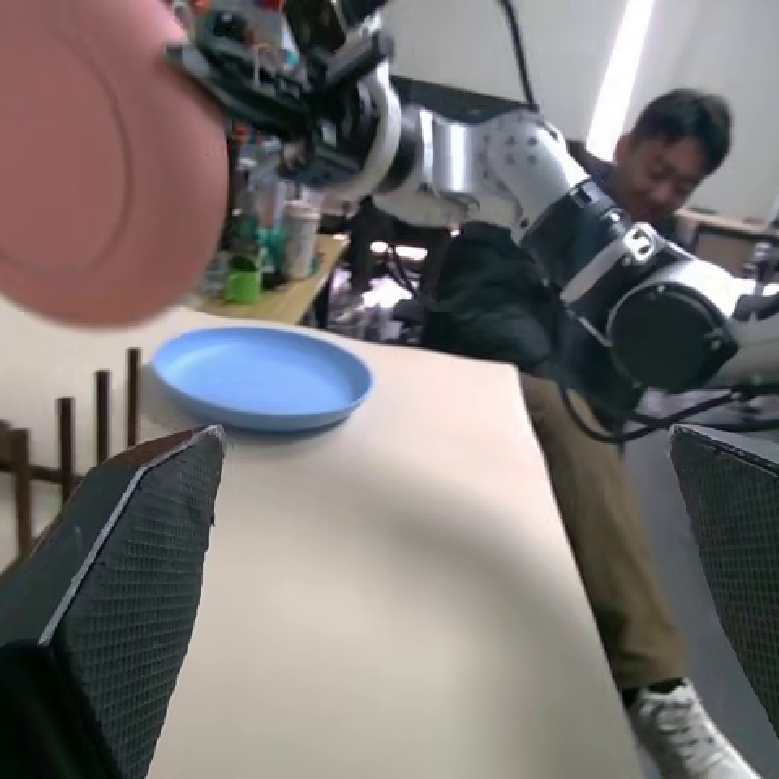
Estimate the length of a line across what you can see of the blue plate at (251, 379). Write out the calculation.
Real span ~ 18.7 cm
Edges: (161, 379), (372, 379)
Span in the image = 372 - 161 = 211 px
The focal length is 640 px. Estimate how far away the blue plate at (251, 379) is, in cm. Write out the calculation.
Distance from the camera = focal length * real span / span in the image = 640 * 18.7 / 211 = 56.7 cm
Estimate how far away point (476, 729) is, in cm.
29.1
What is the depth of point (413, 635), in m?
0.339
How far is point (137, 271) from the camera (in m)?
0.331
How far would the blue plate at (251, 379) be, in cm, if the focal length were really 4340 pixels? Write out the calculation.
Distance from the camera = focal length * real span / span in the image = 4340 * 18.7 / 211 = 384.6 cm
